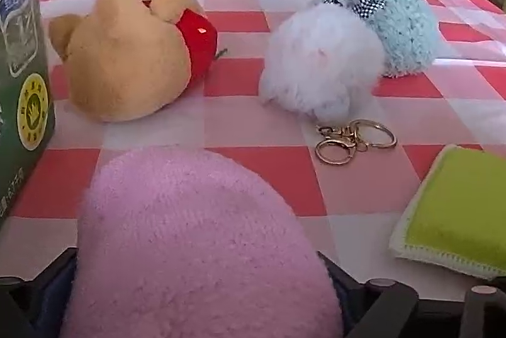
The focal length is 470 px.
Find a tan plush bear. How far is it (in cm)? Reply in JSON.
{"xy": [129, 57], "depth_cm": 22.3}
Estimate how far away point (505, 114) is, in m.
0.262
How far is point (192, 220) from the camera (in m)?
0.113
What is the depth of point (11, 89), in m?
0.190
